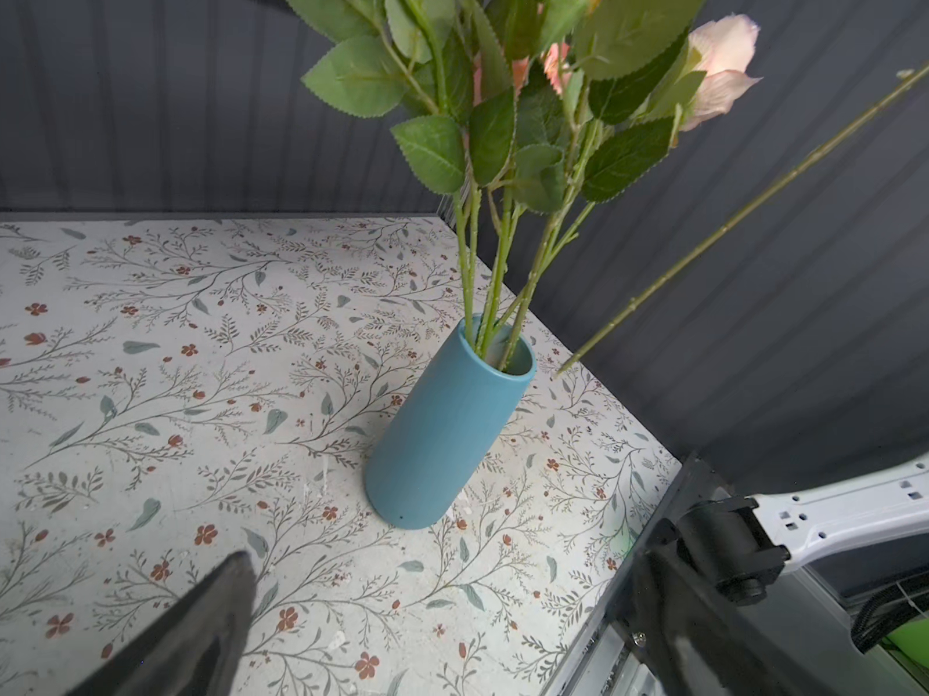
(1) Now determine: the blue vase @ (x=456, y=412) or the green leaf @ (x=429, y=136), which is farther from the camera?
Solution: The farther one is the blue vase.
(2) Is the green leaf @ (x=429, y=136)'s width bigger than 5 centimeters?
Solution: nope
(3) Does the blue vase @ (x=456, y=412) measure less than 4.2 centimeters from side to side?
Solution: nope
